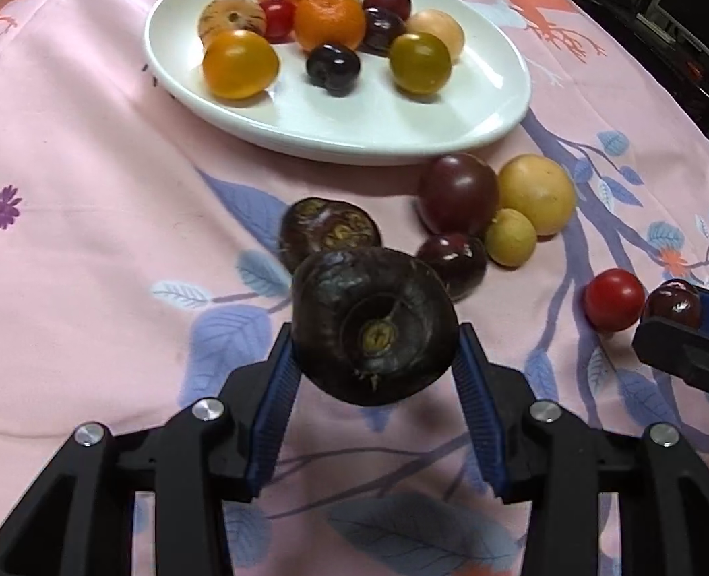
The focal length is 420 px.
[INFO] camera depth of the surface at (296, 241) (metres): 0.16
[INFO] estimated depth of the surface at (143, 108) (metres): 0.19
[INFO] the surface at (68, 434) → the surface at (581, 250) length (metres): 0.26
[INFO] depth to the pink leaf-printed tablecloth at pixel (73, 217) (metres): 0.16
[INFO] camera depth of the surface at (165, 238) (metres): 0.16
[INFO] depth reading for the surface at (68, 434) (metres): 0.12
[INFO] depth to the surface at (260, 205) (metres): 0.18
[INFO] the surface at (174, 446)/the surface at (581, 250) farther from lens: surface at (581, 250)
